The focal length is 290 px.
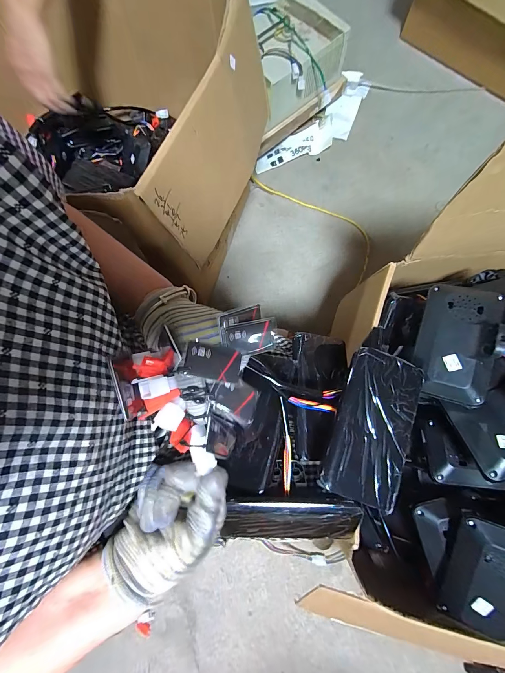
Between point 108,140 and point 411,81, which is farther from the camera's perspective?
point 411,81

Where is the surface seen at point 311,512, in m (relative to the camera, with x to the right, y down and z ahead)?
(0.065, 0.194, 0.323)

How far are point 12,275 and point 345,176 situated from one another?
1.041 m

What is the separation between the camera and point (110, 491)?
0.775 ft

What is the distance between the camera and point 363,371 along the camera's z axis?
0.334m

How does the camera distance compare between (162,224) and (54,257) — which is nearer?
(54,257)

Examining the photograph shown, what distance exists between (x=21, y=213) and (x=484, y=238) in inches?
21.35

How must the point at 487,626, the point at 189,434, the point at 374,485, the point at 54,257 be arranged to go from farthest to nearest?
the point at 487,626 > the point at 374,485 > the point at 189,434 > the point at 54,257

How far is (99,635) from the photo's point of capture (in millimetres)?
244

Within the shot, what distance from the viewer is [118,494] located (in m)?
0.249

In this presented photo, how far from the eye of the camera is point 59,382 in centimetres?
18.8

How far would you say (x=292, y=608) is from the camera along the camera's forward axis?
2.452 ft

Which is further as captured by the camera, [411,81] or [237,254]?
[411,81]

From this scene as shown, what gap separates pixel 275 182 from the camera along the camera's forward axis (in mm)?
967

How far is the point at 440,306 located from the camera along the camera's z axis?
1.361 feet

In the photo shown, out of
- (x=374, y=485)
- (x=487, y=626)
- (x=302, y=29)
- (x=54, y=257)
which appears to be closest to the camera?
(x=54, y=257)

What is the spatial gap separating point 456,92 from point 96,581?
1.575 m

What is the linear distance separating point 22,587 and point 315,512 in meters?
0.257

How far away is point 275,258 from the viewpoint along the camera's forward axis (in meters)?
0.919

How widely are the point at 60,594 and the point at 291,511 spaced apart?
22.1 centimetres

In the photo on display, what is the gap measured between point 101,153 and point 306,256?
666 mm

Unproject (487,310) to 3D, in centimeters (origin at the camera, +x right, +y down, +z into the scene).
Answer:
(31.3, -3.4, 39.0)

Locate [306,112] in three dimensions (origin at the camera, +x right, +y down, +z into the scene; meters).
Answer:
(0.170, -0.711, 0.932)
